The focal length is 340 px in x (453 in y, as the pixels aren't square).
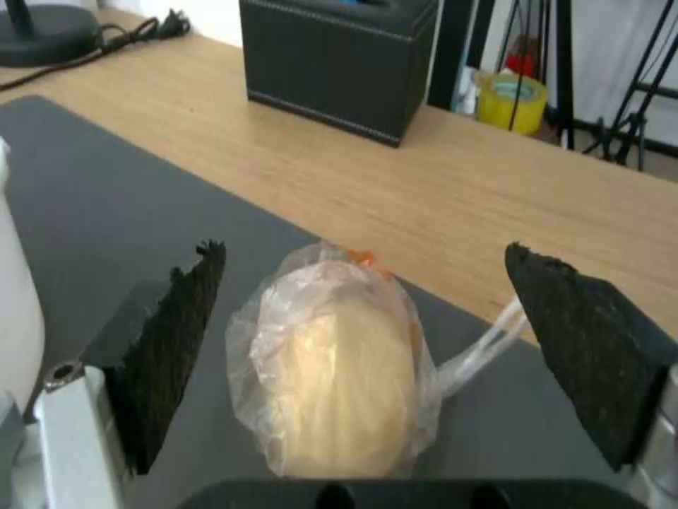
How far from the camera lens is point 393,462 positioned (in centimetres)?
15.2

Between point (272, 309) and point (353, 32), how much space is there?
0.27 metres

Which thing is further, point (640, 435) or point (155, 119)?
point (155, 119)

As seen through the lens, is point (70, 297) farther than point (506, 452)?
Yes

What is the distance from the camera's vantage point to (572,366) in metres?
0.10

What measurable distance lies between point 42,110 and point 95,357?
1.388 ft

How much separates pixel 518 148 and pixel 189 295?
0.38m

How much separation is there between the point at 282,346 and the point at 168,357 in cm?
6.4

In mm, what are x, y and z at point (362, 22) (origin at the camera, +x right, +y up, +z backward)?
(21, 171, -338)

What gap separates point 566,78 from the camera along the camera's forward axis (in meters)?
1.77

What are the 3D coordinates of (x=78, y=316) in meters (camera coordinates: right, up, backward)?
(-0.171, -0.031, -0.221)

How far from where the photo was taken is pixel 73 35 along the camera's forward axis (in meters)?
0.47

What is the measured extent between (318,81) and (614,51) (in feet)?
8.75

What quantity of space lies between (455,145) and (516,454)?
0.26 m

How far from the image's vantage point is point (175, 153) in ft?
1.11

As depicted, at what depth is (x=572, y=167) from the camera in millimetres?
362

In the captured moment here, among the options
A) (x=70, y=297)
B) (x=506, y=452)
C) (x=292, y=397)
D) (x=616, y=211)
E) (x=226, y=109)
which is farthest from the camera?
(x=226, y=109)

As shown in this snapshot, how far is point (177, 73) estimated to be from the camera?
0.45 metres

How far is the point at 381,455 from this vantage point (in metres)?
0.15

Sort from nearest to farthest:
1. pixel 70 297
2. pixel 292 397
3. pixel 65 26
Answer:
pixel 292 397 → pixel 70 297 → pixel 65 26

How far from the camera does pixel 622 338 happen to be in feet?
0.27

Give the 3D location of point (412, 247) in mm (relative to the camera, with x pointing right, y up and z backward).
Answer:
(57, 3, -276)

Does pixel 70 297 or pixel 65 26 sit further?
pixel 65 26
